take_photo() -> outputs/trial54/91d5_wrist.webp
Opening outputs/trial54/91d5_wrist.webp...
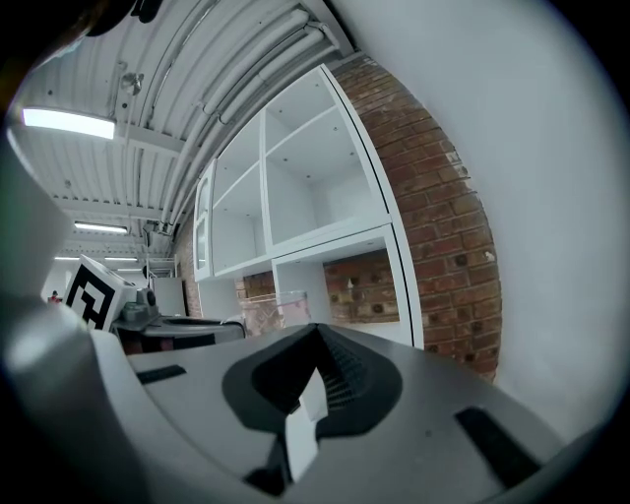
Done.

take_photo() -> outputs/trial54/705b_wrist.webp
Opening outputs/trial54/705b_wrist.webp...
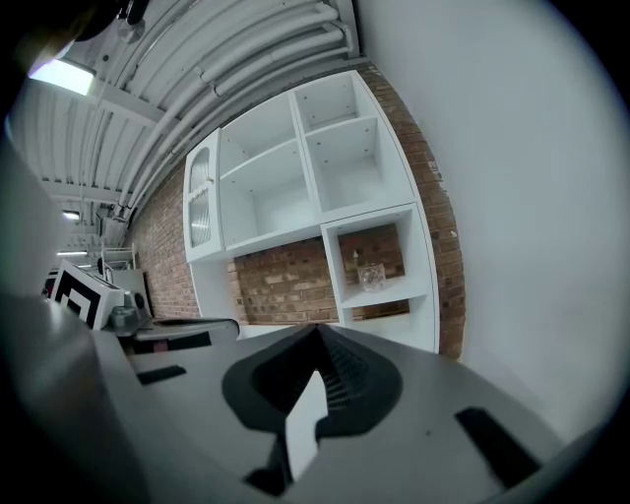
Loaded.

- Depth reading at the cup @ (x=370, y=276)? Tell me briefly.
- About 45.3 centimetres from the camera.
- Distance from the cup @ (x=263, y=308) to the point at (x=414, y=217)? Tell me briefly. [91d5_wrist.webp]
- Straight line: 53.4 centimetres.
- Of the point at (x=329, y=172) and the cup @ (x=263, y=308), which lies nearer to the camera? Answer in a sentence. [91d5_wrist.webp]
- The cup @ (x=263, y=308) is closer.
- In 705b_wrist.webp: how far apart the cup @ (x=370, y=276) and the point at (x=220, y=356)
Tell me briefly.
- Looks like 45.5 centimetres.
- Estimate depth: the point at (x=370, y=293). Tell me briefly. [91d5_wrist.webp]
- Close to 53.0 centimetres.
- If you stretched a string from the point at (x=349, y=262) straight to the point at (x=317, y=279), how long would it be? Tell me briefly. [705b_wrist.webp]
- Somewhere around 19.2 centimetres.
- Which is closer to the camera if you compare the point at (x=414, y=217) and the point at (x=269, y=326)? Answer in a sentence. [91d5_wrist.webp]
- That would be the point at (x=269, y=326).
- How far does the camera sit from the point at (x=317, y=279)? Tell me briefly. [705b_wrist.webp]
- 77.5 centimetres.
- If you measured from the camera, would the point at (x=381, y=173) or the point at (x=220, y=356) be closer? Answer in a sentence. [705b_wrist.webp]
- The point at (x=220, y=356) is closer.
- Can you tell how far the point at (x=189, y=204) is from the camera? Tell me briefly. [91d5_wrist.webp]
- Looks like 205.0 centimetres.
